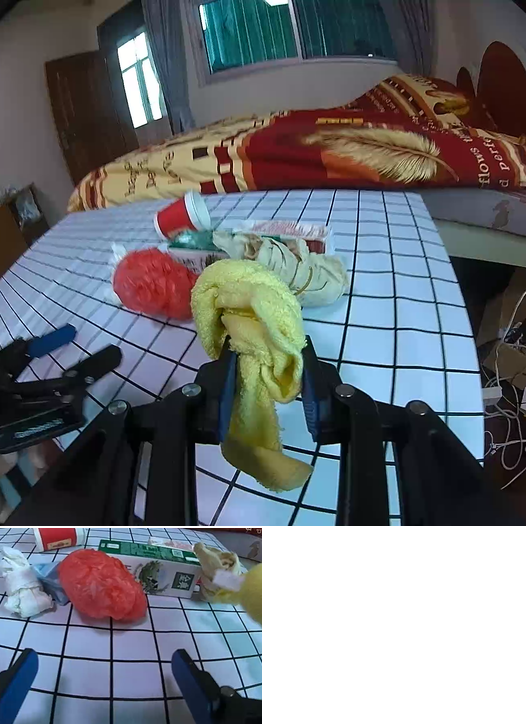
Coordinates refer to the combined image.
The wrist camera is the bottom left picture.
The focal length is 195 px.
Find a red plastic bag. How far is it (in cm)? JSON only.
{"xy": [101, 589], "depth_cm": 16.5}
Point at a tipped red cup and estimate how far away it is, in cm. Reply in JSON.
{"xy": [58, 533], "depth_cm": 29.5}
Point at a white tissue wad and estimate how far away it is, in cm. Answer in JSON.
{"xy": [22, 586], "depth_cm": 20.4}
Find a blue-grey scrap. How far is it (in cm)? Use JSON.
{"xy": [50, 576], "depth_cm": 20.2}
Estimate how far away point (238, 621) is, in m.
0.220
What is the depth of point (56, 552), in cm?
32.1
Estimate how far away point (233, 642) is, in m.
0.192
